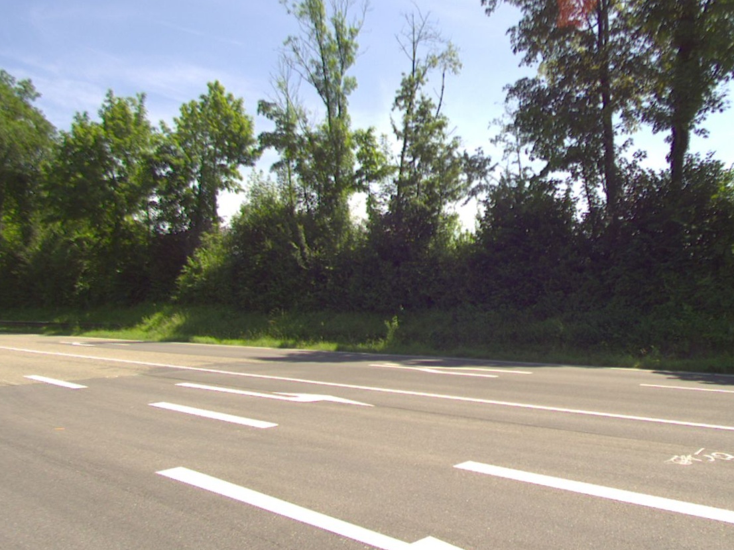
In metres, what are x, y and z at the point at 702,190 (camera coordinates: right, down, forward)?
(10.32, -2.55, 19.44)

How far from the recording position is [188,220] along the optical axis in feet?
147

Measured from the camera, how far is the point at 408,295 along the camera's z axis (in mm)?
26476

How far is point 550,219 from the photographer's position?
2376 centimetres

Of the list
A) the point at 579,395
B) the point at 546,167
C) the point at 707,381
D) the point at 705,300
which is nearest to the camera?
the point at 579,395

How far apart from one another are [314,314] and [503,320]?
1015 cm

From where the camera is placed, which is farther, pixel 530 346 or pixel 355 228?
pixel 355 228

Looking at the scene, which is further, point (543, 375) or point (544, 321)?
point (544, 321)

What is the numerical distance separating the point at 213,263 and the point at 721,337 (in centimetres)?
2841

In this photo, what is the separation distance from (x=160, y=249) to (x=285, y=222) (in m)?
10.1

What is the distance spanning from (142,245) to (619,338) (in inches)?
1371

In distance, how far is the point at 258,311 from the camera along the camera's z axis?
111ft

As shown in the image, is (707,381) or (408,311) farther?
(408,311)

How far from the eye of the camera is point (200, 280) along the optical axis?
127 ft

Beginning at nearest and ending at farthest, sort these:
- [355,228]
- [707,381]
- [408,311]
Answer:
[707,381], [408,311], [355,228]

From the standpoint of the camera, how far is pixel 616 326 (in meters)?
19.3

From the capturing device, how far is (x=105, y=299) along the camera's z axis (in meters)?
48.7

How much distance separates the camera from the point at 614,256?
21.1 metres

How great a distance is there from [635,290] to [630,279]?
1.17 feet

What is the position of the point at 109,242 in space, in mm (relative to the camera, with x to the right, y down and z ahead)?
(-17229, -2118, 47114)

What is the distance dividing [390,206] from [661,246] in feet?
41.0

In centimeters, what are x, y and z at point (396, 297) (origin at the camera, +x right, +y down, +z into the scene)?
(127, 88, 2710)

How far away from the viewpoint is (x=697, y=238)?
19.0 meters
